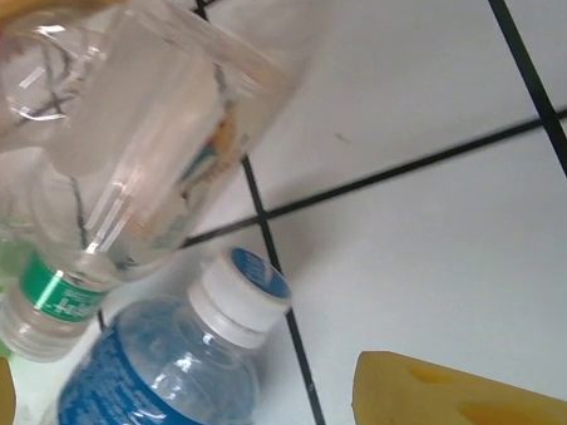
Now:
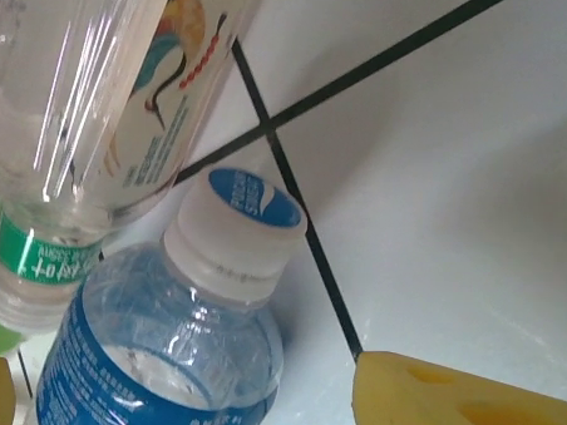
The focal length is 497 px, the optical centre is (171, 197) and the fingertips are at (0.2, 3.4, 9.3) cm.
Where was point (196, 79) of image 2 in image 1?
[219, 178]
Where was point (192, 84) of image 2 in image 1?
[215, 181]
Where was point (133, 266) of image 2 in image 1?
[162, 313]
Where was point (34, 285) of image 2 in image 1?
[50, 319]
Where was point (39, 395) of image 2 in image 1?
[63, 411]
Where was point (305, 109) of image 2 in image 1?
[293, 208]
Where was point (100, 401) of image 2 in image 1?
[131, 416]
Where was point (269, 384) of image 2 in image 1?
[249, 415]
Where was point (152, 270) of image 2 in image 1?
[177, 317]
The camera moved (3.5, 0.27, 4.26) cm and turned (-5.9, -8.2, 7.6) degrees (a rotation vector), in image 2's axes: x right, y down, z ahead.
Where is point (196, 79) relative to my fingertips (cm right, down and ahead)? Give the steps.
In image 1: (219, 178)
Lens distortion: small
Without the rotation = (219, 178) rotated by (5.9, 8.2, -7.6) degrees = (286, 114)
Disparity in x = 286 - 196 = 90 px
Pixels from centre = 286 - 171 = 115 px
Depth = (focal length * move right - pixels from centre * move ahead) / disparity = (497 * 3.5 - 115 * 4.26) / 90 = (1739.5 - 489.9) / 90 = 1249.6 / 90 = 13.9 cm
Right of the camera = (x - centre x) * depth / focal length = (196 - 171) * 13.9 / 497 = 0.7 cm
Down from the camera = (y - centre y) * depth / focal length = (79 - 197) * 13.9 / 497 = -3.3 cm
Offset = (right, down, depth) - fingertips = (0.7, -3.3, 13.9) - (0.2, 3.4, 9.3) = (0.5, -6.7, 4.6) cm
Between the fingers? no
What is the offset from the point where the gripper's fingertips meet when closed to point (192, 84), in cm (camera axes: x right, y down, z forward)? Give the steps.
In image 1: (215, 181)
Lens distortion: small
Without the rotation = (215, 181) rotated by (5.9, 8.2, -7.6) degrees = (283, 118)
Disparity in x = 283 - 192 = 91 px
Pixels from centre = 283 - 171 = 112 px
Depth = (focal length * move right - pixels from centre * move ahead) / disparity = (497 * 3.5 - 112 * 4.26) / 91 = (1739.5 - 477.12) / 91 = 1262.38 / 91 = 13.9 cm
Right of the camera = (x - centre x) * depth / focal length = (192 - 171) * 13.9 / 497 = 0.6 cm
Down from the camera = (y - centre y) * depth / focal length = (84 - 197) * 13.9 / 497 = -3.2 cm
Offset = (right, down, depth) - fingertips = (0.6, -3.2, 13.9) - (0.2, 3.4, 9.3) = (0.4, -6.6, 4.6) cm
Between the fingers? no
